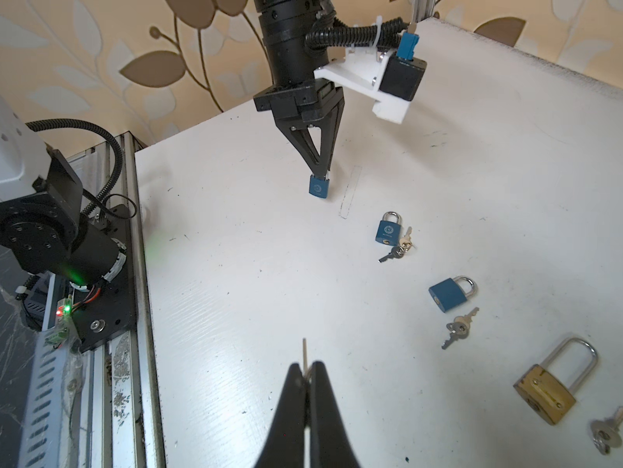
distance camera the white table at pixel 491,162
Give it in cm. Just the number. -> 34.9
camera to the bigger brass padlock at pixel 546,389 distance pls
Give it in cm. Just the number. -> 20.9
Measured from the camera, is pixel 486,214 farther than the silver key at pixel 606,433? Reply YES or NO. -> YES.
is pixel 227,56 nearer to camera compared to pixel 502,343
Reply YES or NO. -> NO.
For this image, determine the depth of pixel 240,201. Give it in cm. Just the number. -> 38.2
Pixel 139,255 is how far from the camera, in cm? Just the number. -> 35.4
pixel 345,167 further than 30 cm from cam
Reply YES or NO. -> YES.
